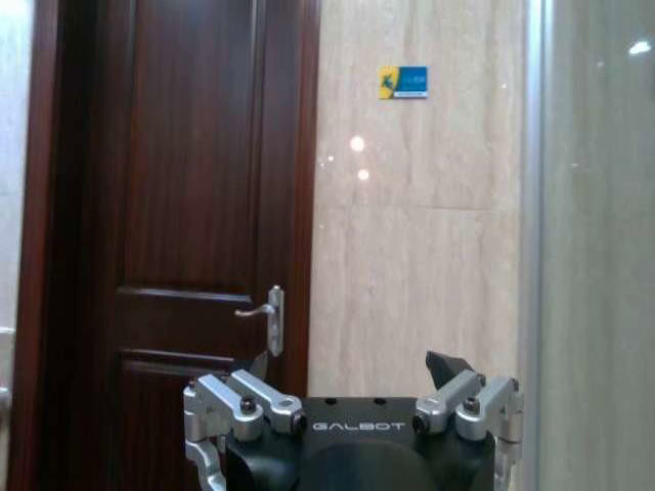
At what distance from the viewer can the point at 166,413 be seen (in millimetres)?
975

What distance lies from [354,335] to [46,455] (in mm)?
909

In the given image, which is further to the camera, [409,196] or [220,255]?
[220,255]

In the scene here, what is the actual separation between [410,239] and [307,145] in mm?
315

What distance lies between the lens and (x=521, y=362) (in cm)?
76.3

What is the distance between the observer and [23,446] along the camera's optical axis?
2.923 ft

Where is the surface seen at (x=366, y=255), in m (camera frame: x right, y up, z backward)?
(0.087, -0.010, -0.836)

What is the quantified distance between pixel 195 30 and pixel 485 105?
0.860 m

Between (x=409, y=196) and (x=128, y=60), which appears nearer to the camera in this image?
(x=409, y=196)

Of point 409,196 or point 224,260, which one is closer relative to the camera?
point 409,196

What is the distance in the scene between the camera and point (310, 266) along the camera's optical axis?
0.830m

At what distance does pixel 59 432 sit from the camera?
3.157ft

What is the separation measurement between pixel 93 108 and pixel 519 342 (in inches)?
51.66

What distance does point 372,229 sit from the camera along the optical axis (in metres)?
0.838

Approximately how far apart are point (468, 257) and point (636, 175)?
39.3cm

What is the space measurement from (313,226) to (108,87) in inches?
30.00

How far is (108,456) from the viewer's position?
38.97 inches

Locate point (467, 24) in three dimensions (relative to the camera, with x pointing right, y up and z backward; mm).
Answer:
(340, 426, -836)

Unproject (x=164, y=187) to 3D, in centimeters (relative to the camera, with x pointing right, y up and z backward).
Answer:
(-51.4, 14.2, -101.4)

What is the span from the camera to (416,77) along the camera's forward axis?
2.777 ft

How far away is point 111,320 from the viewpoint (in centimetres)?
100.6
